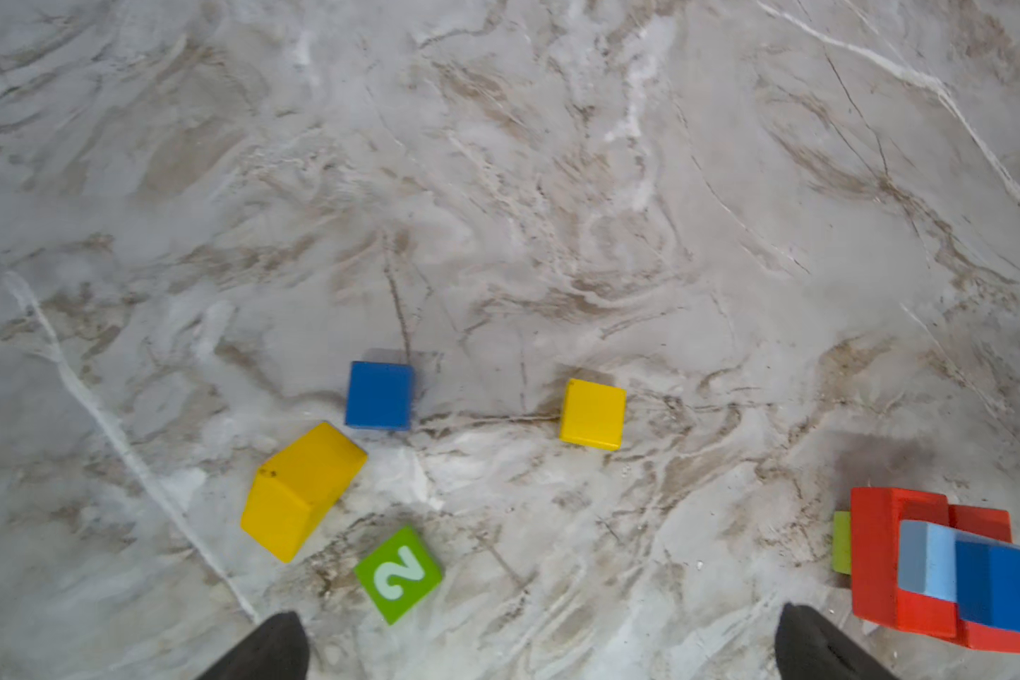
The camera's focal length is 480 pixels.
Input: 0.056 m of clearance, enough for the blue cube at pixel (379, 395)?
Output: Yes.
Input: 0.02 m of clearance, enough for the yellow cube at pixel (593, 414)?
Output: No.
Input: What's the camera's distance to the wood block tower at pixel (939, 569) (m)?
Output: 0.206
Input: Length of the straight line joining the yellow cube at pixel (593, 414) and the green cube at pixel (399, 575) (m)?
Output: 0.116
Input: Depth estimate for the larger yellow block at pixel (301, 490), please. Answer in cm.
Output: 20.9
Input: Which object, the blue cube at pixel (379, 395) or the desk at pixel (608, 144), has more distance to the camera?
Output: desk
